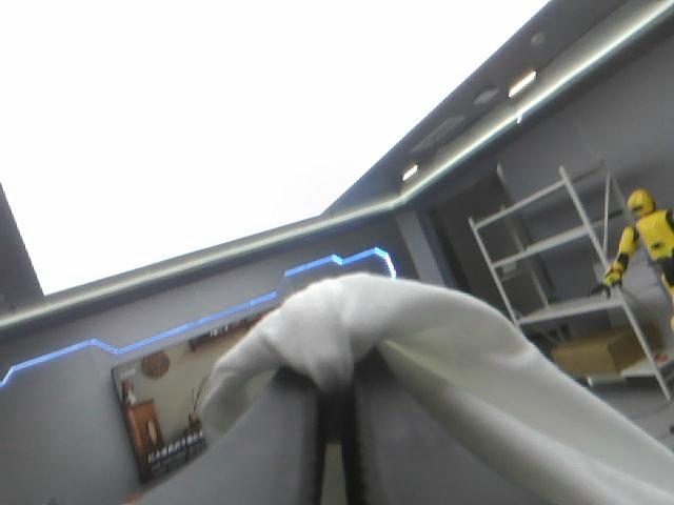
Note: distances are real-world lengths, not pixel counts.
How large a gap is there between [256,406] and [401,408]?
0.023m

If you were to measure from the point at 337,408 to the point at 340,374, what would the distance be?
1.1cm

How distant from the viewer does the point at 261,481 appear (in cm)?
6.2

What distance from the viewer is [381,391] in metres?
0.087

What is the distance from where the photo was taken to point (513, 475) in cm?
11.7

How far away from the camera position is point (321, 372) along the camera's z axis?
9.5cm

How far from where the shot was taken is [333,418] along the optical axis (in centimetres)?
10.6

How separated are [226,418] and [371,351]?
43mm

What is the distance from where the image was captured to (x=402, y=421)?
0.257 ft

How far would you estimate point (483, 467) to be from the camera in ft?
0.219

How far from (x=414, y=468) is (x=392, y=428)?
1.1 cm

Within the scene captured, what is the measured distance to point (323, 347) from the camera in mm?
100

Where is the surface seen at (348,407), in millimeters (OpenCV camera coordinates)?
(3, 33, 96)

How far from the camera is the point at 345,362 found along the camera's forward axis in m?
0.097

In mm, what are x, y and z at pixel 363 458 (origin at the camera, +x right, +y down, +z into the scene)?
(4, 31, 70)

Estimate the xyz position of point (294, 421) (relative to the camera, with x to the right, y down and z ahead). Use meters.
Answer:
(-0.006, 0.029, 0.078)
